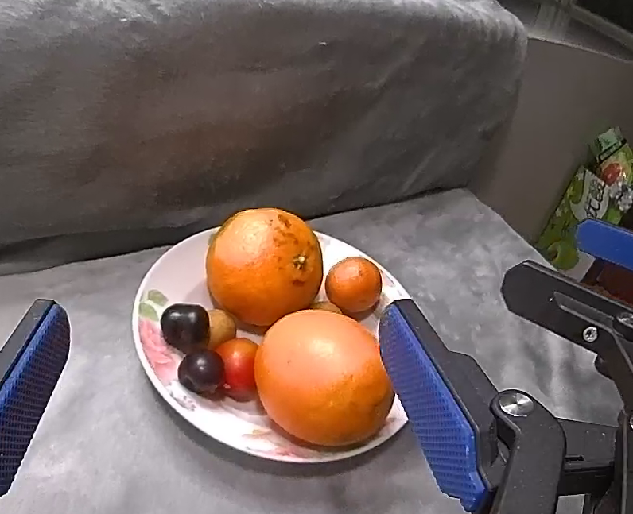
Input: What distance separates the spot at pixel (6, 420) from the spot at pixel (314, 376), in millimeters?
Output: approximately 153 millimeters
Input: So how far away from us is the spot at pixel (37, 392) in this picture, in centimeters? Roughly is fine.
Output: approximately 9 centimeters
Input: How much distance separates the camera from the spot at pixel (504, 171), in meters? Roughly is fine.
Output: approximately 0.60 meters
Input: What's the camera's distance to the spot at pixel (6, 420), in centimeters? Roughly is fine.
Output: approximately 8 centimeters
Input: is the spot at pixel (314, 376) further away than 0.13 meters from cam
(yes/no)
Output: yes
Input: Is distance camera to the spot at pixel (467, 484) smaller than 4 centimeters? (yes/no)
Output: no
